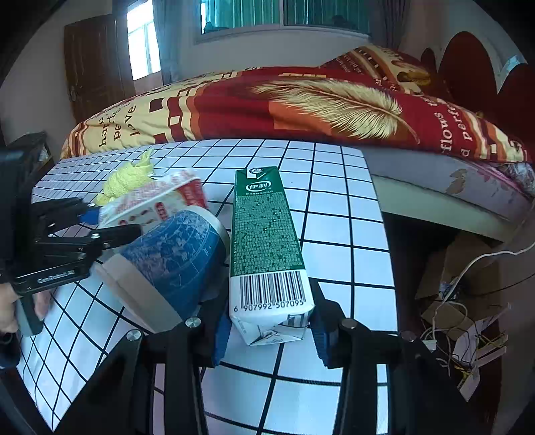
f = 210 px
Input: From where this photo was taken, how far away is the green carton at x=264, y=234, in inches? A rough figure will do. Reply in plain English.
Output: The distance from the camera to the green carton at x=264, y=234 is 5 in.
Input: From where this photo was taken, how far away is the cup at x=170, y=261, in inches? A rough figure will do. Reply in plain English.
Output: The distance from the camera to the cup at x=170, y=261 is 4 in.
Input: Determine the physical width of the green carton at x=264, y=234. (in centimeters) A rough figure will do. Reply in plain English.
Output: Edge to edge, the green carton at x=264, y=234 spans 4 cm.
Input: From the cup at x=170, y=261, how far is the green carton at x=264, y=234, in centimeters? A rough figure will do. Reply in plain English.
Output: Measured in 3D, the distance from the cup at x=170, y=261 to the green carton at x=264, y=234 is 6 cm.
